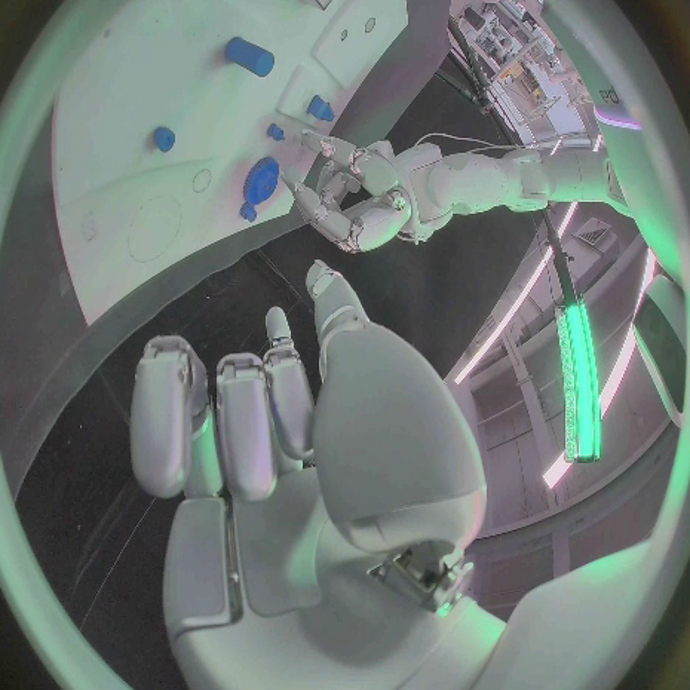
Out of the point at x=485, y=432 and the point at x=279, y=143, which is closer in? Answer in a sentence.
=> In the depth comparison of the point at x=485, y=432 and the point at x=279, y=143, the closer one is the point at x=279, y=143.
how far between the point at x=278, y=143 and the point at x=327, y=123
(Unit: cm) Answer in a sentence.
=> Measured in 3D, the distance from the point at x=278, y=143 to the point at x=327, y=123 is 11 cm.
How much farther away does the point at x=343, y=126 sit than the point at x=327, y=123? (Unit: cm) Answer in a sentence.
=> The front-to-back separation from the point at x=327, y=123 back to the point at x=343, y=126 is 5 cm.
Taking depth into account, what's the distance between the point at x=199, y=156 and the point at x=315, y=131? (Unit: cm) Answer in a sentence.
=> The real-world distance between the point at x=199, y=156 and the point at x=315, y=131 is approximately 21 cm.
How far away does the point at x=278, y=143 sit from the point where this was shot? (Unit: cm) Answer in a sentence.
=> Relative to the camera, the point at x=278, y=143 sits at a depth of 21 cm.
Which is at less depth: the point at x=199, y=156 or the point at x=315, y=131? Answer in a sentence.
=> Of the point at x=199, y=156 and the point at x=315, y=131, the lower depth value goes to the point at x=199, y=156.
